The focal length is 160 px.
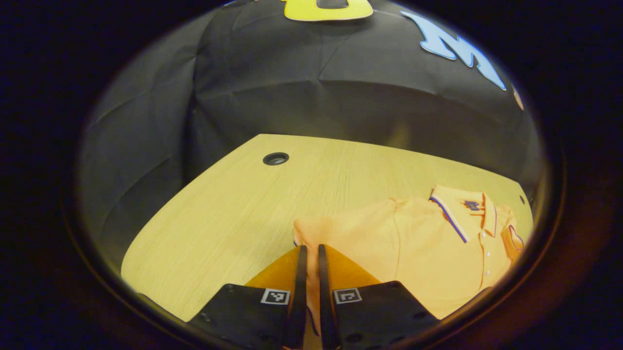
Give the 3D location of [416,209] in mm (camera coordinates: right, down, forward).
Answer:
(153, 48, 186)

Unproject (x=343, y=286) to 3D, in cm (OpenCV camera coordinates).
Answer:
(1.9, 7.2, 7.1)

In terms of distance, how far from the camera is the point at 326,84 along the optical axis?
35.6 cm

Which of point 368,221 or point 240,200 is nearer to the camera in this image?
point 368,221

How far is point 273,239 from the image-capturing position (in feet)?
0.544

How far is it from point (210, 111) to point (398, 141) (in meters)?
0.743

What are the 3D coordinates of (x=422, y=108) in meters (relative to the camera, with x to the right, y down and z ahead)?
(0.297, -0.220, 0.296)

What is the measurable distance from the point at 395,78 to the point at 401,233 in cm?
41.0

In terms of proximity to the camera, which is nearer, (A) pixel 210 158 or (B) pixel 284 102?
(B) pixel 284 102

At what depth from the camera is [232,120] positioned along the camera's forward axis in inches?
20.81

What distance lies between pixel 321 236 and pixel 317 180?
12.5 cm

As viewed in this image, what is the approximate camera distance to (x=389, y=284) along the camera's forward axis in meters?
0.061

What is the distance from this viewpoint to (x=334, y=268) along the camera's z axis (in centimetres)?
9.4

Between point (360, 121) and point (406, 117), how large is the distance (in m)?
0.134

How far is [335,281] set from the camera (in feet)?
0.251

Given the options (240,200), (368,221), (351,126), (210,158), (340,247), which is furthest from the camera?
(210,158)

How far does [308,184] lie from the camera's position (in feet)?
0.830

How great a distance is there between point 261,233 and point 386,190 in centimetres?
19.8

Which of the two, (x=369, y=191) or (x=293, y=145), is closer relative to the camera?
(x=369, y=191)

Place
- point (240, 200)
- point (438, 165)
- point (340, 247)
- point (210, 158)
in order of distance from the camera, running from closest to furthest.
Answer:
point (340, 247), point (240, 200), point (438, 165), point (210, 158)

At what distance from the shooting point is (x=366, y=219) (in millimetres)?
181

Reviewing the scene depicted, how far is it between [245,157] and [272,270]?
323 mm

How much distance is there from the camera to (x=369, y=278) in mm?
78
